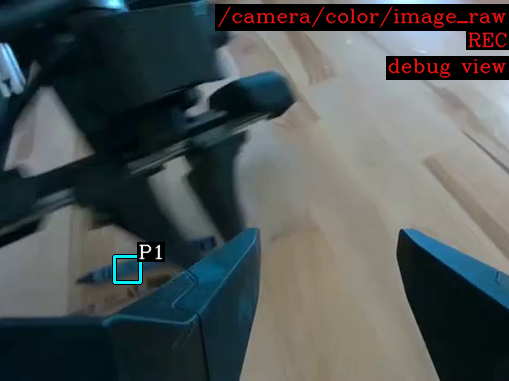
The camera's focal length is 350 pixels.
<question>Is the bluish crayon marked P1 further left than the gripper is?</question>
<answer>Yes.</answer>
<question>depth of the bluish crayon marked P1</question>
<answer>22.4 cm.</answer>
